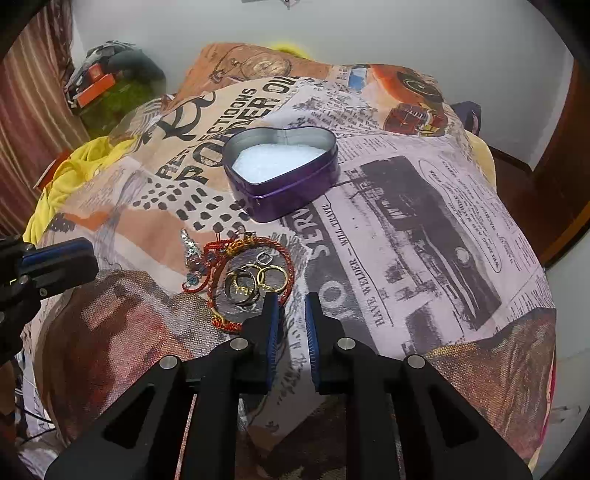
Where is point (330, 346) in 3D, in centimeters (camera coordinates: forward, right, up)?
(7.9, 1.6, -3.9)

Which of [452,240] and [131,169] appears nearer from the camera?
[452,240]

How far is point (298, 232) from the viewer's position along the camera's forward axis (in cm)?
15.8

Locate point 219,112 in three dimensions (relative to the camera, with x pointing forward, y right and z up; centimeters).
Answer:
(28.1, -9.8, 19.2)

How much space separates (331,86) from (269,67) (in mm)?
209

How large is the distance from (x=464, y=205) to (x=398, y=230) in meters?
0.086

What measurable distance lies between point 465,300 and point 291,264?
0.119 meters

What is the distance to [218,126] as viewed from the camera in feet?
0.866

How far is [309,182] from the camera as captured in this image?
0.165 meters

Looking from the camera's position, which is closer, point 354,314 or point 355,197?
point 354,314

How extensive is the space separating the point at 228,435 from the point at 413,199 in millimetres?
193

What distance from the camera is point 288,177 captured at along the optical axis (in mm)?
151

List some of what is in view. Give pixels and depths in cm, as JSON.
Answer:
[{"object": "printed bedspread", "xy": [424, 229], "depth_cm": 14.7}, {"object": "beaded charm", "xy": [194, 260], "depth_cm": 15.2}]

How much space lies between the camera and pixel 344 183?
18.8 cm

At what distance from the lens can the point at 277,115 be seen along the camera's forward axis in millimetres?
246

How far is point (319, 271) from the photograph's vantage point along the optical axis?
137 mm

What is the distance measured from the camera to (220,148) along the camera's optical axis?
0.745 feet

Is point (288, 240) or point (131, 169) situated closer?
point (288, 240)
